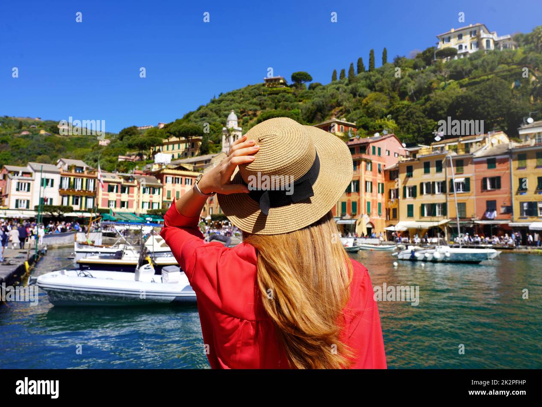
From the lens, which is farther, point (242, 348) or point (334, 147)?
point (334, 147)

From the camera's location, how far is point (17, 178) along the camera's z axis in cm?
5101

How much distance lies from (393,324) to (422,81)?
245 ft

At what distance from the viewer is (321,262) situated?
45.1 inches

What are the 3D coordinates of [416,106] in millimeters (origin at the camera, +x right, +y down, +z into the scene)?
(24660, -16404, 65262)

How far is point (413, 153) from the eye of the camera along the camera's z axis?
4960 centimetres

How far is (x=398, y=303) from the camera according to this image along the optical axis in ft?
38.0

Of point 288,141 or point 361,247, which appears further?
point 361,247

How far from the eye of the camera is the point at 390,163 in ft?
154

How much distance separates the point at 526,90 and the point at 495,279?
193 ft

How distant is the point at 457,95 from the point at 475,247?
129 feet

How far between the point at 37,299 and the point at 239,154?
13569 millimetres

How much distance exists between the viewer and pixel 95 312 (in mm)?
10935

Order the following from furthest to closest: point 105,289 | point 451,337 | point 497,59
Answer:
1. point 497,59
2. point 105,289
3. point 451,337

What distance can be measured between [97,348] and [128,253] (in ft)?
23.5

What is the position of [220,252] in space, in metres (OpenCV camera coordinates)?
(-0.16, 0.16, 1.23)

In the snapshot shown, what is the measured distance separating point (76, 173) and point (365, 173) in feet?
132

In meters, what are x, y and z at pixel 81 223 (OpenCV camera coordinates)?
(-26.19, 2.74, 53.27)

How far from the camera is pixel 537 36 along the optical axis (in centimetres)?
7578

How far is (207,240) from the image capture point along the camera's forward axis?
93.6ft

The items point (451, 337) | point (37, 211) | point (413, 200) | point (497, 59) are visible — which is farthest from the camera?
point (497, 59)

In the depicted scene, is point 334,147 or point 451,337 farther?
point 451,337

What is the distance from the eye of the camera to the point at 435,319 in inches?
378
